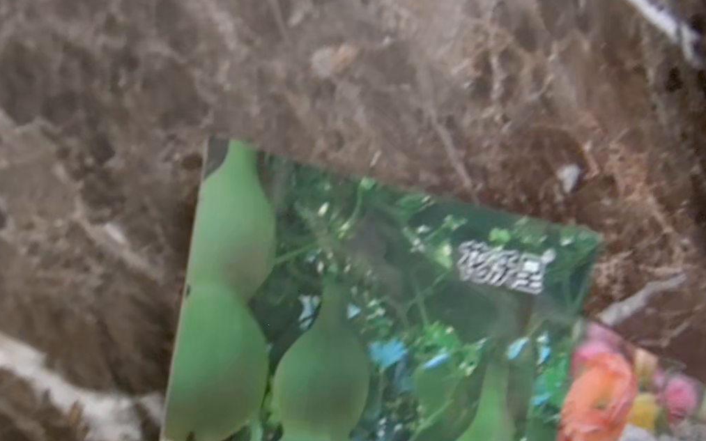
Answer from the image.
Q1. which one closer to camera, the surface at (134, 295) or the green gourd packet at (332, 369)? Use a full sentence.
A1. The nearer to the camera, of the surface at (134, 295) and the green gourd packet at (332, 369), is the surface at (134, 295).

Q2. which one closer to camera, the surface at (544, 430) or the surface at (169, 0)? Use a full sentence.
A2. The nearer to the camera, of the surface at (544, 430) and the surface at (169, 0), is the surface at (169, 0).

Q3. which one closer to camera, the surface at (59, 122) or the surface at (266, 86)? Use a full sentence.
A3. The nearer to the camera, of the surface at (59, 122) and the surface at (266, 86), is the surface at (59, 122).

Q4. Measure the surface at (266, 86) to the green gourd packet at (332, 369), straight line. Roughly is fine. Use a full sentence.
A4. Measured in 3D, the distance from the surface at (266, 86) to the green gourd packet at (332, 369) is 0.06 m.

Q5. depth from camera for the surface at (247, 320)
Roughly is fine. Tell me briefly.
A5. The surface at (247, 320) is at a depth of 0.10 m.

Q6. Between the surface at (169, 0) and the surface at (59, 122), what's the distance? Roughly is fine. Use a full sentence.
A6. The distance from the surface at (169, 0) to the surface at (59, 122) is 0.03 m.

